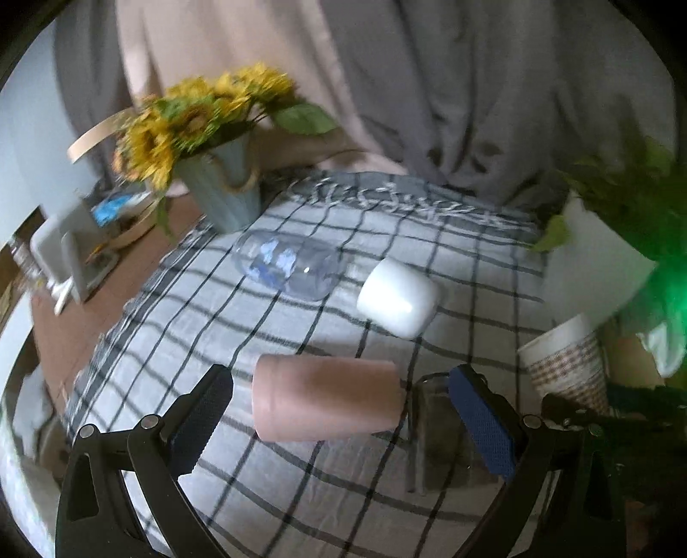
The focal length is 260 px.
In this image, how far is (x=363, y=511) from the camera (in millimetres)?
157

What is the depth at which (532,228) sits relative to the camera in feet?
1.098

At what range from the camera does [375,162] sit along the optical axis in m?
0.433

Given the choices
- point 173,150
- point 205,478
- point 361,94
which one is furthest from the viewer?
point 361,94

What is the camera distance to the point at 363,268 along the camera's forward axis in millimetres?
334

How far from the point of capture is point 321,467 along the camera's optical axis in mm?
186

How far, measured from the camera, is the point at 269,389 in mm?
167

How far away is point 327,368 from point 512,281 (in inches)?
10.83

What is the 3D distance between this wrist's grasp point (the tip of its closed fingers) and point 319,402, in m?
0.057

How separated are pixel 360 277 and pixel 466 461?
0.781 feet

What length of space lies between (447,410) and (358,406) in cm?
9.7

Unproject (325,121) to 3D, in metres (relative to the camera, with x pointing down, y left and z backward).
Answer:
(-0.241, 0.021, -0.319)

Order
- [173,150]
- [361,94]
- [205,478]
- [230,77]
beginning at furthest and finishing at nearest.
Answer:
[361,94], [230,77], [173,150], [205,478]

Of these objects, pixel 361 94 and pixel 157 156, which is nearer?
pixel 157 156

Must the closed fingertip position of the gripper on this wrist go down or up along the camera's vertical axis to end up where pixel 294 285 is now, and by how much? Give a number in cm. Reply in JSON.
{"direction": "up", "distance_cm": 4.1}

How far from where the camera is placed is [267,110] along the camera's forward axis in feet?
1.056

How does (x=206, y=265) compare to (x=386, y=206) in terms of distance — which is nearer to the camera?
(x=206, y=265)

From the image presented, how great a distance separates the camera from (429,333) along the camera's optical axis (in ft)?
0.868

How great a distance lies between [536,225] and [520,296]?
0.147 metres

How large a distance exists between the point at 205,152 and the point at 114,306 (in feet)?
0.996

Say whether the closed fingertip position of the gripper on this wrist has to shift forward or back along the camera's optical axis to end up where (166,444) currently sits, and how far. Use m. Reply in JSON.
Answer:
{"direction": "back", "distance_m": 0.075}

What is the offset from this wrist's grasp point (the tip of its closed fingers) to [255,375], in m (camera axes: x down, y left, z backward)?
(0.024, 0.059, -0.041)

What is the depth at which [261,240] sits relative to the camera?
0.283m

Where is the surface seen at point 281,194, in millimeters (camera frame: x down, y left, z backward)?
(-181, 110, -461)

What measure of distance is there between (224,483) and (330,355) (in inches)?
6.58

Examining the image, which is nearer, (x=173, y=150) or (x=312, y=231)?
(x=173, y=150)

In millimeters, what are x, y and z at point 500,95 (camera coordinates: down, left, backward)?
(-230, -188, -201)
